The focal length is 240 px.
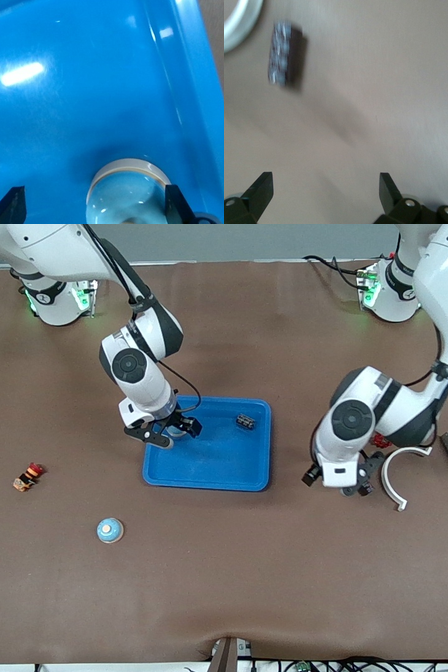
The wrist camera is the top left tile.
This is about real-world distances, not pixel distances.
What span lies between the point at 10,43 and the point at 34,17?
1.02 inches

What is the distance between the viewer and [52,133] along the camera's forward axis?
17.9 cm

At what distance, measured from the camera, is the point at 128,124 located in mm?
169

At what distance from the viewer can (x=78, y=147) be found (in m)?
0.179

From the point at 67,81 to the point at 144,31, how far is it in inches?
2.46

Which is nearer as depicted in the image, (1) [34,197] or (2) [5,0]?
(2) [5,0]

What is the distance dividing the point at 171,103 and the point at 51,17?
0.326ft

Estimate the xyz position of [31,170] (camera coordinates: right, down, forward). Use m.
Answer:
(-0.064, 0.047, 0.189)

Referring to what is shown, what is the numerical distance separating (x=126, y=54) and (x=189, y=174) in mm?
96

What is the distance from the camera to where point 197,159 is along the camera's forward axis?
159 mm

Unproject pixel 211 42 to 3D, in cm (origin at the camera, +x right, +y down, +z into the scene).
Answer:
(6.5, -4.6, 15.4)

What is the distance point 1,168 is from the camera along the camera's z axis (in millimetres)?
192

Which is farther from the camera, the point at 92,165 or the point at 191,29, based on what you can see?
the point at 92,165

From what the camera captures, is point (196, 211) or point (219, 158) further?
point (196, 211)

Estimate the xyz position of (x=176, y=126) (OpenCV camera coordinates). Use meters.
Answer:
(0.044, 0.010, 0.164)

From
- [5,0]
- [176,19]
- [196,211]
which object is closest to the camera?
[176,19]

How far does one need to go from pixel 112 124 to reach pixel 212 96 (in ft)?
0.233

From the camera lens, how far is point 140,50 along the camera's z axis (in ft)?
0.510

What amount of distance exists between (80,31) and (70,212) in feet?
0.463

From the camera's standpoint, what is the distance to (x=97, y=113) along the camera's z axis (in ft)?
0.560

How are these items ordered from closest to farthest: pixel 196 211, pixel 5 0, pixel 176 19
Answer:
pixel 176 19, pixel 5 0, pixel 196 211

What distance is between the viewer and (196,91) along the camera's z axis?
13.0 cm

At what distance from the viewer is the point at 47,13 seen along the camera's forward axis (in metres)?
0.157
